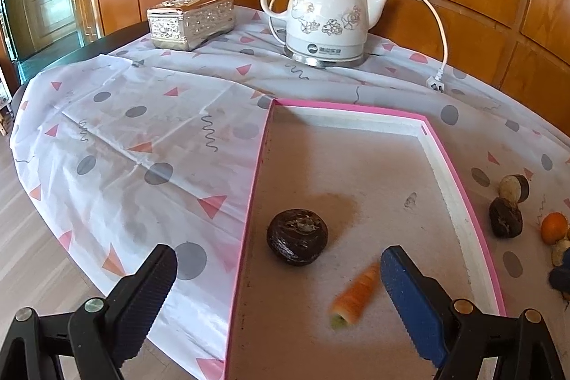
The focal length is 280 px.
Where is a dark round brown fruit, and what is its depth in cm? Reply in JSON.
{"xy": [296, 232], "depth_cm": 18.5}
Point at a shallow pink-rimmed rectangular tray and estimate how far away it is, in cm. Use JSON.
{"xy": [374, 171], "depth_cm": 26.4}
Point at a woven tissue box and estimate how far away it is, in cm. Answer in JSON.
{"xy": [183, 22], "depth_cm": 45.4}
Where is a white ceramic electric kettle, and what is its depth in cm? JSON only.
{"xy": [329, 16], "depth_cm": 38.7}
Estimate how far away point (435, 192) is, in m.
0.245
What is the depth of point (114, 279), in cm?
19.3
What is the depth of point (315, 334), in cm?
15.5
